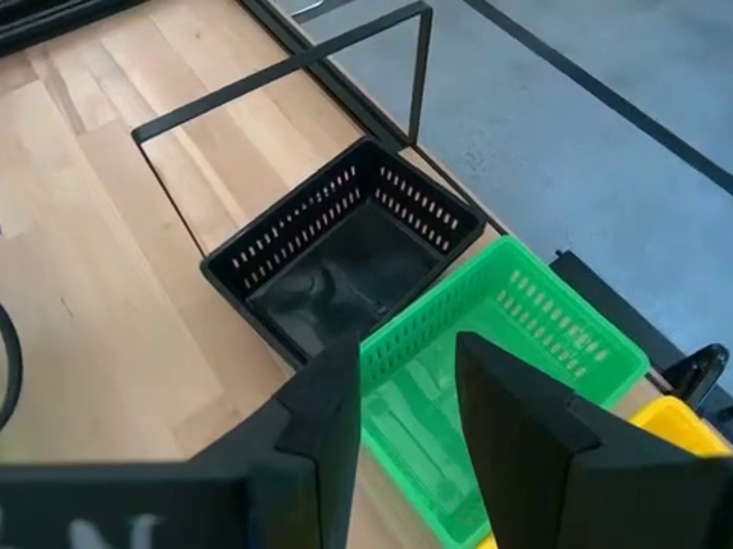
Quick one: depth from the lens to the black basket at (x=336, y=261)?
0.380 metres
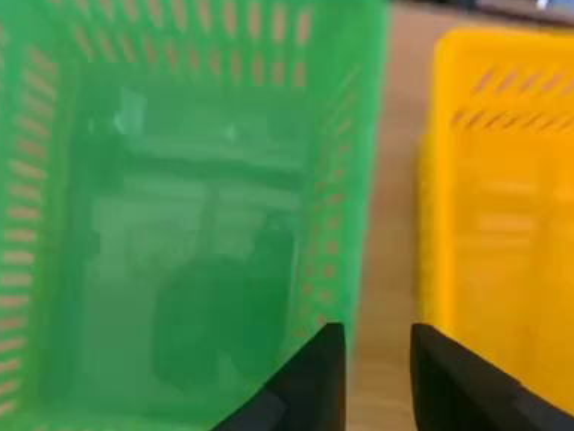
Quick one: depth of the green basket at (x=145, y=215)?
0.177 metres
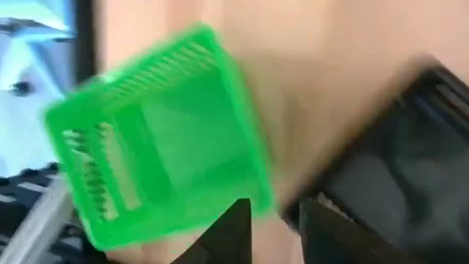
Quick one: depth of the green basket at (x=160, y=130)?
0.265 metres
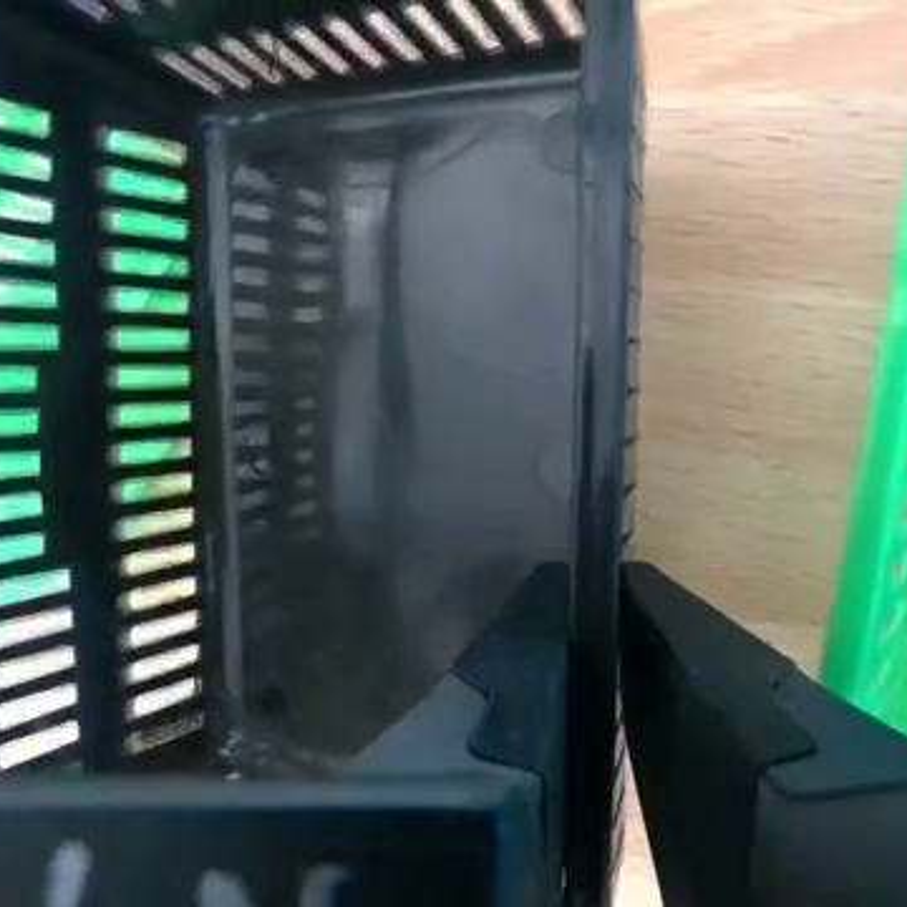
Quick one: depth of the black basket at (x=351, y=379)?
0.154 metres
